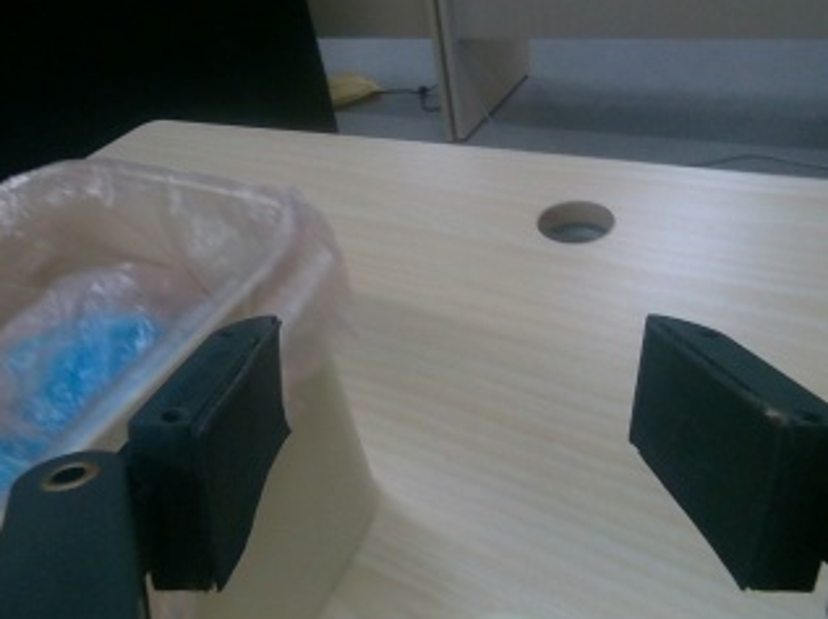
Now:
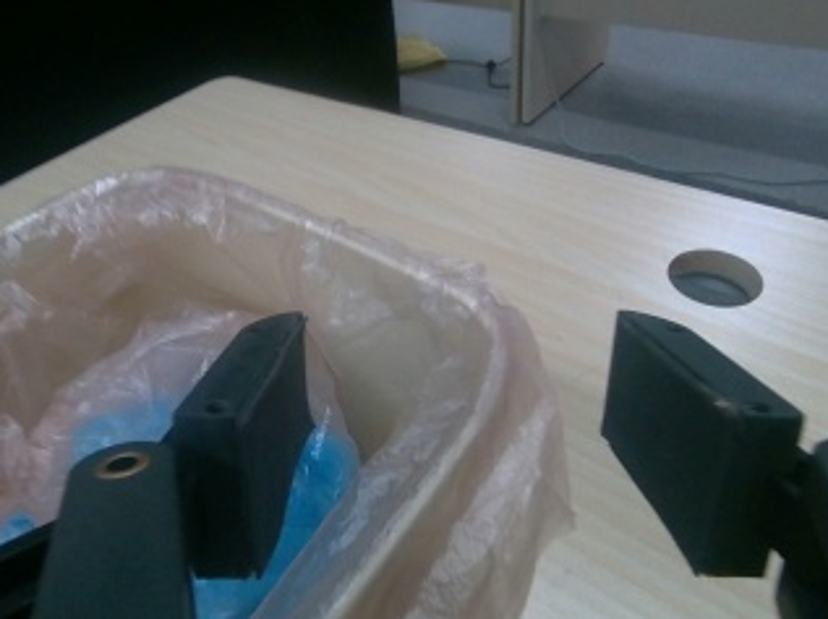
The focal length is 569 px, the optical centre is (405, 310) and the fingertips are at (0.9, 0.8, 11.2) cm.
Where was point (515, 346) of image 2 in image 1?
[307, 225]
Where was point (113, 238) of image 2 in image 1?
[29, 220]
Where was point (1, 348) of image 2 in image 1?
out of view
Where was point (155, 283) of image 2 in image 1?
[69, 254]
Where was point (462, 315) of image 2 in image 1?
[271, 213]
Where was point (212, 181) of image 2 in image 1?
[101, 164]
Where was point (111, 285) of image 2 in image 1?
[33, 261]
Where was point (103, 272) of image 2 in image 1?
[25, 250]
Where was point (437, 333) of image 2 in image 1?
[256, 230]
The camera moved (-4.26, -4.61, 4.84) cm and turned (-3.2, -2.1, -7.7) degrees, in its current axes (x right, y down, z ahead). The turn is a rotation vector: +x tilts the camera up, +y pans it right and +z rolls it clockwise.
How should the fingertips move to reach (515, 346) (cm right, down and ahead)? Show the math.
In image 1: (307, 225)
Lens distortion: small
Corrected for the turn = (307, 225) rotated by (3.2, 2.1, 7.7) degrees = (342, 182)
Shift in x = 342 - 515 = -173 px
Pixels from centre = 342 - 405 = -63 px
Depth = (focal length · move right - pixels from centre · move ahead) / shift = (569 · (-4.26) - (-63) · 4.84) / (-173) = (-2423.94 - (-304.92)) / (-173) = -2119.02 / (-173) = 12.2 cm
Right of the camera = (x - centre x) · depth / focal length = (515 - 405) · 12.2 / 569 = 2.4 cm
Down from the camera = (y - centre y) · depth / focal length = (346 - 310) · 12.2 / 569 = 0.8 cm
From the fingertips = (right, down, depth) - fingertips = (2.4, 0.8, 12.2) - (0.9, 0.8, 11.2) = (1.5, 0.0, 1.0) cm
Would the fingertips close on that exact spot? maybe
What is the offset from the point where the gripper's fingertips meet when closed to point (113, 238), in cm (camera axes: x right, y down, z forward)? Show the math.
In image 1: (29, 220)
Lens distortion: small
Corrected for the turn = (29, 220) rotated by (3.2, 2.1, 7.7) degrees = (71, 142)
Shift in y = 142 - 238 = -96 px
Pixels from centre = 142 - 310 = -168 px
Depth = (focal length · move down - pixels from centre · move ahead) / shift = (569 · (-4.61) - (-168) · 4.84) / (-96) = (-2623.09 - (-813.12)) / (-96) = -1809.97 / (-96) = 18.9 cm
Right of the camera = (x - centre x) · depth / focal length = (113 - 405) · 18.9 / 569 = -9.7 cm
Down from the camera = (y - centre y) · depth / focal length = (238 - 310) · 18.9 / 569 = -2.4 cm
From the fingertips = (right, down, depth) - fingertips = (-9.7, -2.4, 18.9) - (0.9, 0.8, 11.2) = (-10.6, -3.2, 7.7) cm
Would the fingertips close on that exact spot? no
